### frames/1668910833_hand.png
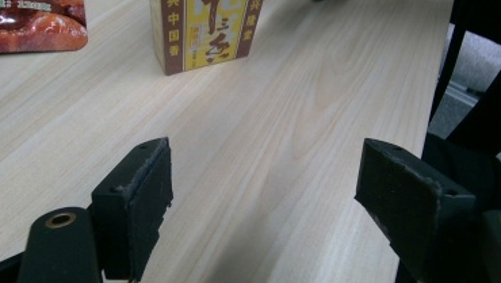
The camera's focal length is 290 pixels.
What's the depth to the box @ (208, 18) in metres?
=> 0.164 m
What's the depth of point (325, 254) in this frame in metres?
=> 0.143 m
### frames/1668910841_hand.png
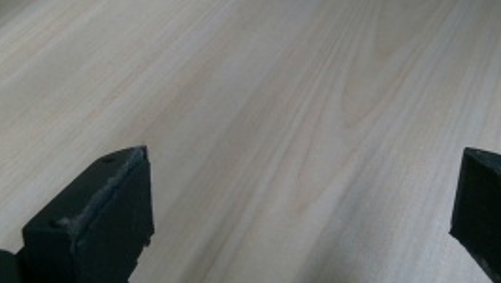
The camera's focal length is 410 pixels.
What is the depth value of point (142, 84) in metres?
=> 0.161 m
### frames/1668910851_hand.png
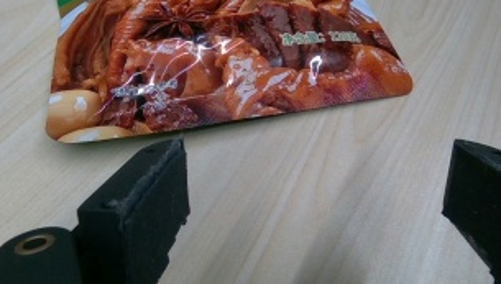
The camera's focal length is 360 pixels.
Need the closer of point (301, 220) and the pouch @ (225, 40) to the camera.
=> point (301, 220)
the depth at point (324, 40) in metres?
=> 0.172 m
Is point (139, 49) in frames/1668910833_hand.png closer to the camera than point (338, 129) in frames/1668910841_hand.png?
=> no
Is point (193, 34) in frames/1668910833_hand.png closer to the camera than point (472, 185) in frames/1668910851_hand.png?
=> no
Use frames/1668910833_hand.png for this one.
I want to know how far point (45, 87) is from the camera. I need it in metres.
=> 0.160 m
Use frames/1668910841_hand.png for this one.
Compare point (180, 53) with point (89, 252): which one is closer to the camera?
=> point (89, 252)
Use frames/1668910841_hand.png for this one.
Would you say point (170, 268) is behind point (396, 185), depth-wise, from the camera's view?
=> no
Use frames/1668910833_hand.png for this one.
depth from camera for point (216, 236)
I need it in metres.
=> 0.137 m
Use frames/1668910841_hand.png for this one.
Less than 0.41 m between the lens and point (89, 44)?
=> yes
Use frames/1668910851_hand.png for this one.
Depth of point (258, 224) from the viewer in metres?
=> 0.134 m
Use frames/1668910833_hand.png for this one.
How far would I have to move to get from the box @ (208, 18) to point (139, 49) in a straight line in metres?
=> 0.055 m
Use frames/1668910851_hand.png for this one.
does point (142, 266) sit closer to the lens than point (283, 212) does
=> yes
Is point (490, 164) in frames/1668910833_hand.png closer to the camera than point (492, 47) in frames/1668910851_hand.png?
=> no
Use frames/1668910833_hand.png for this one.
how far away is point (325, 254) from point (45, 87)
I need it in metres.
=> 0.174 m
